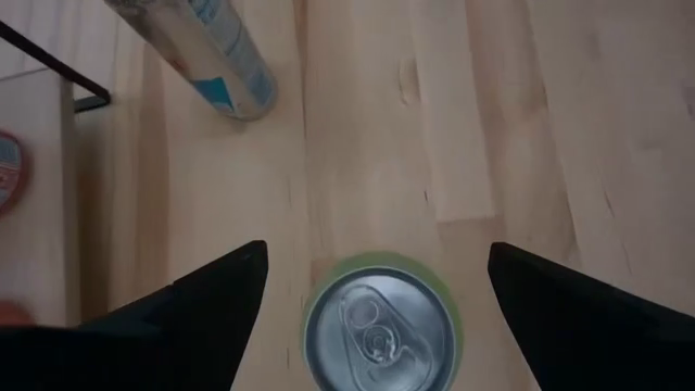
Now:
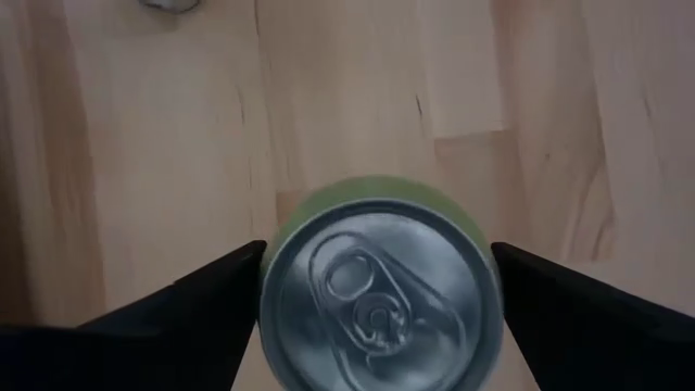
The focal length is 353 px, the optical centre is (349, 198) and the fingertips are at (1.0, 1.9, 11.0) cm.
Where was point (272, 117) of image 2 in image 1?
[311, 200]
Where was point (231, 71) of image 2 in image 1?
[283, 164]
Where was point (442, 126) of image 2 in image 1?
[444, 212]
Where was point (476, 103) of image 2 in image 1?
[470, 195]
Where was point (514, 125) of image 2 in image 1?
[501, 213]
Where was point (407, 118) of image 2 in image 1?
[416, 205]
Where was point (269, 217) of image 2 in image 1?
[304, 280]
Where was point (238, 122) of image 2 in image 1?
[285, 204]
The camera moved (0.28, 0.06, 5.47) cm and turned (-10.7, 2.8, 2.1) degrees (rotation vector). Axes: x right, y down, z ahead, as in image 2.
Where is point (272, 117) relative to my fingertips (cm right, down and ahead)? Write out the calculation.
Match in image 1: (311, 200)
Lens distortion: small
Corrected for the turn = (311, 200) rotated by (10.7, -2.8, -2.1) degrees = (292, 135)
Parallax in x = 292 - 272 = 20 px
Pixels from centre = 292 - 349 = -57 px
Depth = (focal length · move right - pixels from centre · move ahead) / parallax = (353 · 0.28 - (-57) · 5.47) / 20 = (98.84 - (-311.79)) / 20 = 410.63 / 20 = 20.5 cm
Right of the camera = (x - centre x) · depth / focal length = (272 - 349) · 20.5 / 353 = -4.5 cm
Down from the camera = (y - centre y) · depth / focal length = (117 - 198) · 20.5 / 353 = -4.7 cm
Offset = (right, down, depth) - fingertips = (-4.5, -4.7, 20.5) - (1.0, 1.9, 11.0) = (-5.5, -6.6, 9.5) cm
Between the fingers? no
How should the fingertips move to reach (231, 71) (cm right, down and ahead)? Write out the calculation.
Match in image 1: (283, 164)
Lens distortion: small
Corrected for the turn = (283, 164) rotated by (10.7, -2.8, -2.1) degrees = (260, 98)
Parallax in x = 260 - 231 = 29 px
Pixels from centre = 260 - 349 = -89 px
Depth = (focal length · move right - pixels from centre · move ahead) / parallax = (353 · 0.28 - (-89) · 5.47) / 29 = (98.84 - (-486.83)) / 29 = 585.67 / 29 = 20.2 cm
Right of the camera = (x - centre x) · depth / focal length = (231 - 349) · 20.2 / 353 = -6.8 cm
Down from the camera = (y - centre y) · depth / focal length = (71 - 198) · 20.2 / 353 = -7.3 cm
Offset = (right, down, depth) - fingertips = (-6.8, -7.3, 20.2) - (1.0, 1.9, 11.0) = (-7.8, -9.2, 9.2) cm
Between the fingers? no
